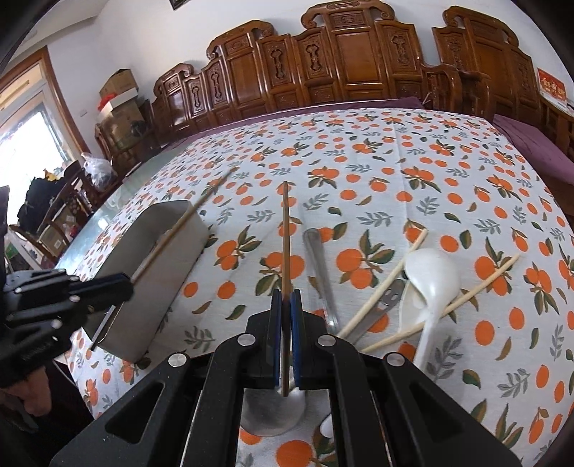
Input: the depth at the spot at x=236, y=194? Use a full sentence.
Output: The spot at x=236, y=194 appears at a camera distance of 13.4 inches.
Input: Could you estimate how far the spot at x=325, y=414 is from the camera? Use a full sentence.
Output: The camera is separated from the spot at x=325, y=414 by 4.5 inches.
Input: I'd like the distance from the camera to the spot at x=100, y=211. Use a full sentence.
Output: Looking through the camera, the spot at x=100, y=211 is about 26.0 inches away.
Input: Tell me how much more distant the spot at x=131, y=130 is than the spot at x=322, y=214. Use a full sentence.
Output: The depth of the spot at x=131, y=130 exceeds that of the spot at x=322, y=214 by 45.4 inches.
